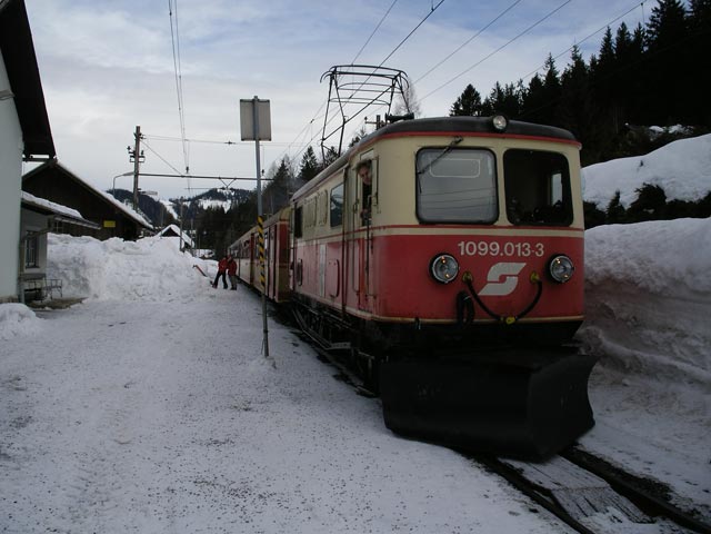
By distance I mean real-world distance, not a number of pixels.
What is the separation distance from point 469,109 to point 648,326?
44862 mm

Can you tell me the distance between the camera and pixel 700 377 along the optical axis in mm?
6020

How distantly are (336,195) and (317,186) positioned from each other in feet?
5.21

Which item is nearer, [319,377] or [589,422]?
[589,422]

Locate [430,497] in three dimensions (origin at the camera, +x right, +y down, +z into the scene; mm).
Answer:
(552, 1697, 4277)

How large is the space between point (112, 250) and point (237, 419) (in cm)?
1963

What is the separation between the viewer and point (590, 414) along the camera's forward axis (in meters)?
5.91

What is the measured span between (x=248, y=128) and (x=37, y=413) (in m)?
5.51

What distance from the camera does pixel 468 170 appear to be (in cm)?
611

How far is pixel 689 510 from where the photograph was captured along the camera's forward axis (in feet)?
13.6

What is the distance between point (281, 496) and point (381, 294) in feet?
7.61

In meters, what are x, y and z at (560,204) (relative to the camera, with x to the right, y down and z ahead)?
(2.25, -0.69, 6.39)

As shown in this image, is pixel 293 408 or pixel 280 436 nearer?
pixel 280 436

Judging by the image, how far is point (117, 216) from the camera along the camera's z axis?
33906 millimetres

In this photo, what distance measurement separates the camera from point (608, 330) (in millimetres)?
7840

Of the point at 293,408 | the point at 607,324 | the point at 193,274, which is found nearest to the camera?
the point at 293,408

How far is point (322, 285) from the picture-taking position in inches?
353

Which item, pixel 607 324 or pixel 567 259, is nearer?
pixel 567 259

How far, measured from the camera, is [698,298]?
21.7 ft

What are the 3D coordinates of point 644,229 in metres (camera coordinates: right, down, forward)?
(4.16, -0.53, 8.34)

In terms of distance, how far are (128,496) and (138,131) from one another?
32.1 metres

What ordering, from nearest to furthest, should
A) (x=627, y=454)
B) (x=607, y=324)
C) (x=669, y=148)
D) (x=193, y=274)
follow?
(x=627, y=454), (x=607, y=324), (x=669, y=148), (x=193, y=274)

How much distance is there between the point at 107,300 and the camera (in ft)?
64.5
